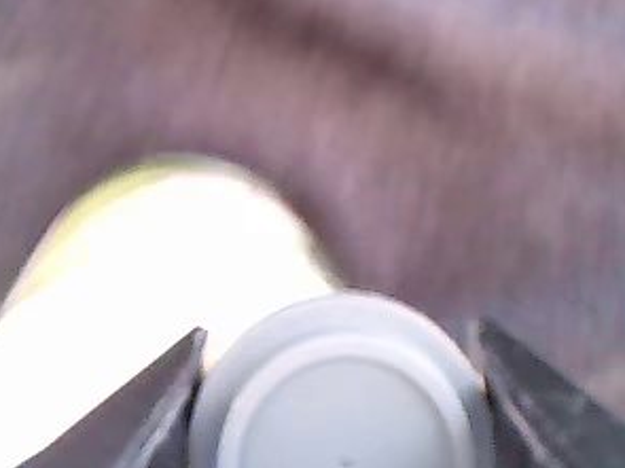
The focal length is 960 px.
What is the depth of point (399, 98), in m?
0.227
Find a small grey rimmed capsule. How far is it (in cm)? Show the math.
Position in the image: (342, 460)
Edges: (191, 467), (489, 443)
Span in pixels = sqrt((489 - 191)^2 + (467 - 443)^2) = 299 px
True span ≈ 3.2 cm
Depth = focal length * true span / span in pixels = 960 * 3.2 / 299 = 10.3 cm
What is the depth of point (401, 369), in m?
0.102
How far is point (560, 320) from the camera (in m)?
0.243
